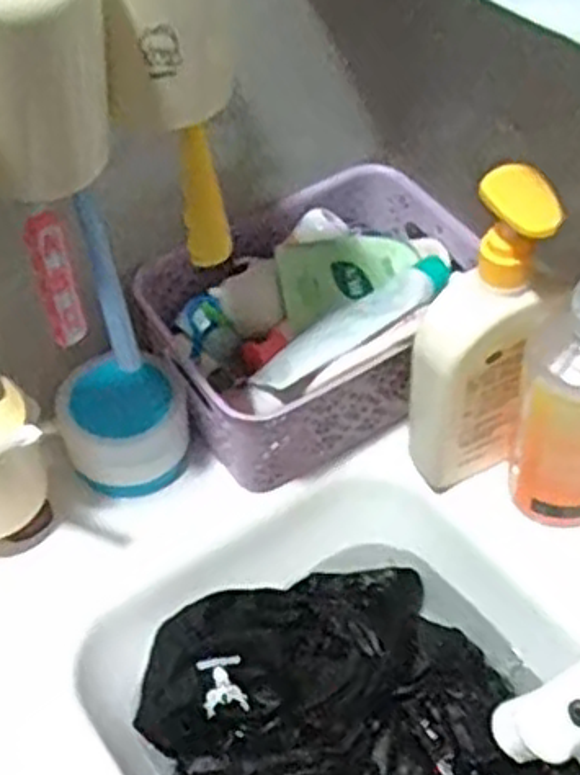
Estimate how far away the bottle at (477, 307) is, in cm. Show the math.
Edges: (538, 170), (428, 486)
Actual size ≈ 20.6 cm
Apparent size = √((538 - 428)² + (486 - 170)²) = 335 px
Focal length ≈ 960 px
Distance = focal length · actual size / apparent size = 960 · 20.6 / 335 = 59.0 cm
